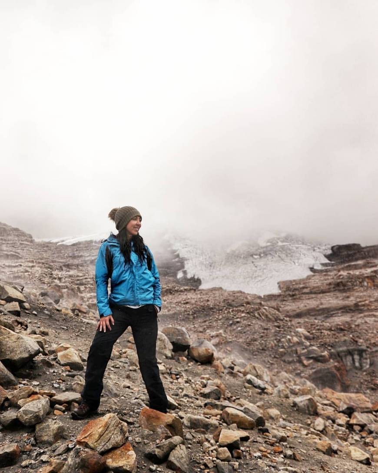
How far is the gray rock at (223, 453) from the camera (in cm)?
380.5
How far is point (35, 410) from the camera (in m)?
3.387
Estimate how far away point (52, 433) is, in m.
3.271
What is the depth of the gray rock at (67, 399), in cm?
392.8
